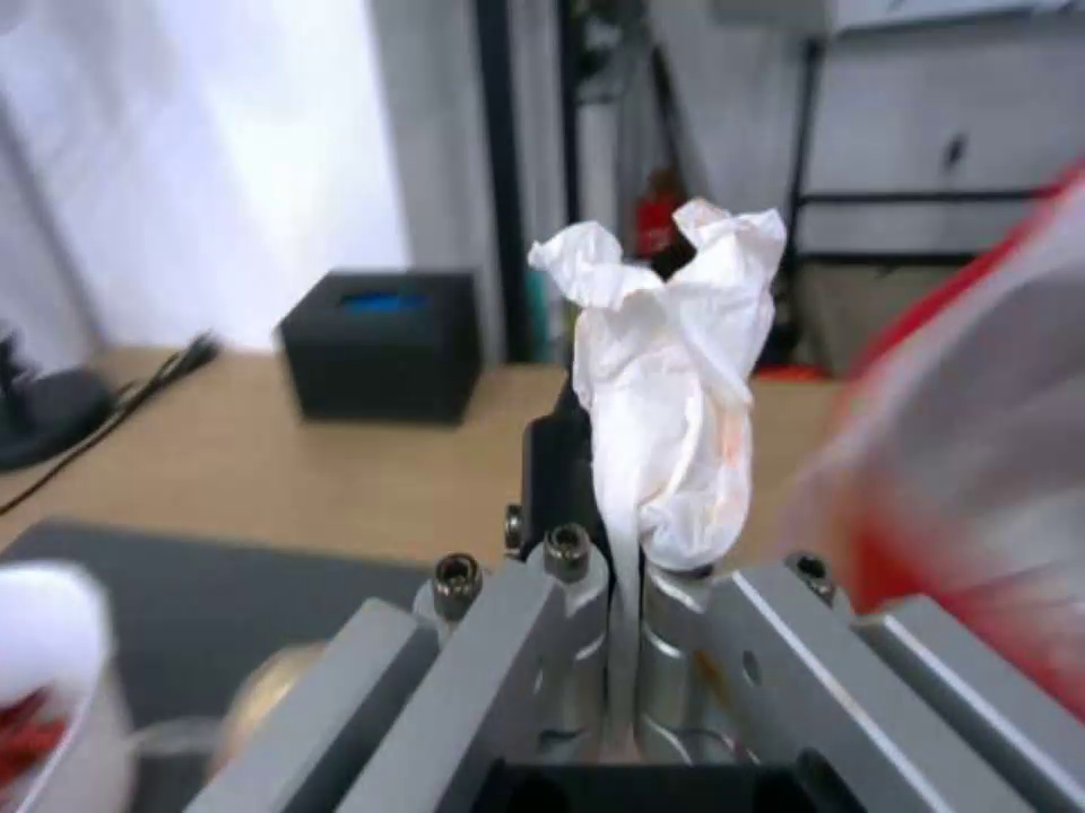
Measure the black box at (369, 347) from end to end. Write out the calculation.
Real size: about 22.3 cm
Edge pixels: (281, 347), (480, 347)
Size in pixels = 480 - 281 = 199 px
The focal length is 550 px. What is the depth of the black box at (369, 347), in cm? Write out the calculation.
Distance from the camera = focal length * real size / size in pixels = 550 * 22.3 / 199 = 61.6 cm
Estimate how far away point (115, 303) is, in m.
0.856
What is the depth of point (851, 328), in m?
2.445
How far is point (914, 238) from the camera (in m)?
2.892
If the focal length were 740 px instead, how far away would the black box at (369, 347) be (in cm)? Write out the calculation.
Distance from the camera = focal length * real size / size in pixels = 740 * 22.3 / 199 = 82.9 cm
